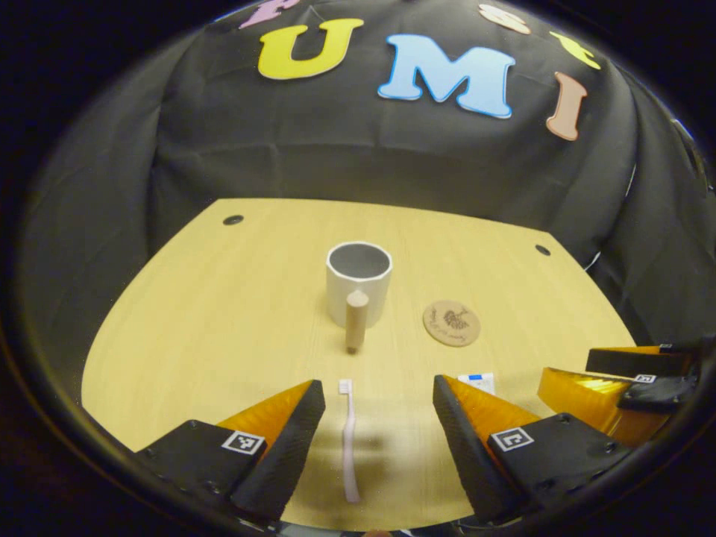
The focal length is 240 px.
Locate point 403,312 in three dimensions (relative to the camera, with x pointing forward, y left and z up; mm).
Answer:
(333, -64, -73)

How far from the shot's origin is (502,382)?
0.772 feet

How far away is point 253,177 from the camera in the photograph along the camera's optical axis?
2.006ft

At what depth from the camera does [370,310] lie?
0.937 ft

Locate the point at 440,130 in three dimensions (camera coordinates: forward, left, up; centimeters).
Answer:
(48.7, -20.2, 40.0)

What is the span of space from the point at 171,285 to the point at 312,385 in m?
0.365

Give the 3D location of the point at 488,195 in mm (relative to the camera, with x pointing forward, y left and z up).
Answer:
(585, -374, 242)

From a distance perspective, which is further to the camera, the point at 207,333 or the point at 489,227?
the point at 489,227

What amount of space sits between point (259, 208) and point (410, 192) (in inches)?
16.37

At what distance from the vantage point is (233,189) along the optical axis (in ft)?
2.101

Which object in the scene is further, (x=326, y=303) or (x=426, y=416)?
(x=326, y=303)

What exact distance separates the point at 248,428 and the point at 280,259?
0.363m

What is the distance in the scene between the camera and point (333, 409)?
21.4 centimetres

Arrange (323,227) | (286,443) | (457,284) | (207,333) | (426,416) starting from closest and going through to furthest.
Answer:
(286,443)
(426,416)
(207,333)
(457,284)
(323,227)

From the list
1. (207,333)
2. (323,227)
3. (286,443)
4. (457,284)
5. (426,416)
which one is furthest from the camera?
(323,227)

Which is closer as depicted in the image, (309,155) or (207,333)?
(207,333)

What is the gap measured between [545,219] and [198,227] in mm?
1017

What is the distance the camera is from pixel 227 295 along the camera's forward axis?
330mm

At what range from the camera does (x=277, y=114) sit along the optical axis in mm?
484

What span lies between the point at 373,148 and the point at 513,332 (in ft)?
1.840

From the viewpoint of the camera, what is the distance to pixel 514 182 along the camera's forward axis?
1.789 feet

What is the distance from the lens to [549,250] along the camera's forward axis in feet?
1.783

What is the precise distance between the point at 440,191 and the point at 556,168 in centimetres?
40.3
